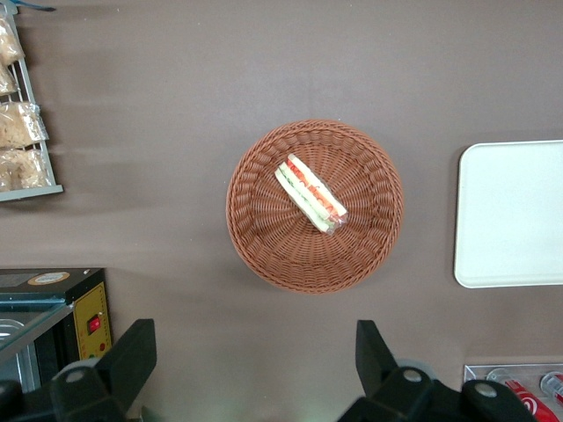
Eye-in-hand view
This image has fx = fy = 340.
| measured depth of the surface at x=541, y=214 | 61.1 centimeters |
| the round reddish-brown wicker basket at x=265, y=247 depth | 61.4 centimeters |
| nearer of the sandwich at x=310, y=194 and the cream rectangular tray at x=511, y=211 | The sandwich |
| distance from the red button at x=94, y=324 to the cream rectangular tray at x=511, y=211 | 77.0 centimeters |
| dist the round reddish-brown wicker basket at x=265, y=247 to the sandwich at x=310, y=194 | 15.0 centimeters |
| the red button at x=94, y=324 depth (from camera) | 59.7 centimeters |
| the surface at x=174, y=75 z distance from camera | 57.9 centimeters |
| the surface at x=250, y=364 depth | 67.5 centimeters |
